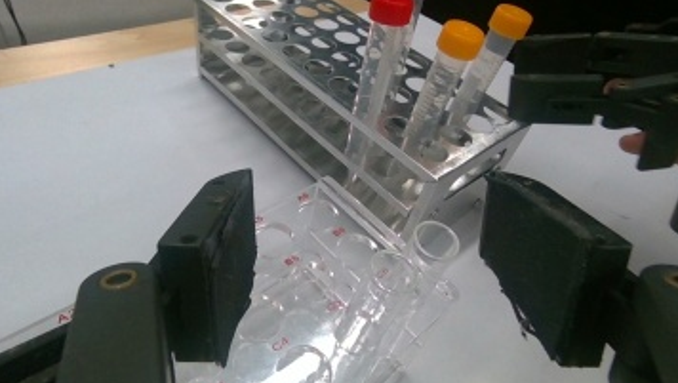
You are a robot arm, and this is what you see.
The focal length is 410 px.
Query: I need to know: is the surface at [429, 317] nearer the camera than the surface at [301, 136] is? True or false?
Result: True
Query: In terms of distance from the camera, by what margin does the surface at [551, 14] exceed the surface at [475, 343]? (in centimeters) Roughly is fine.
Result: Close to 74 centimetres.
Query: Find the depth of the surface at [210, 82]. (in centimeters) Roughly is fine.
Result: The surface at [210, 82] sits about 36 centimetres away.
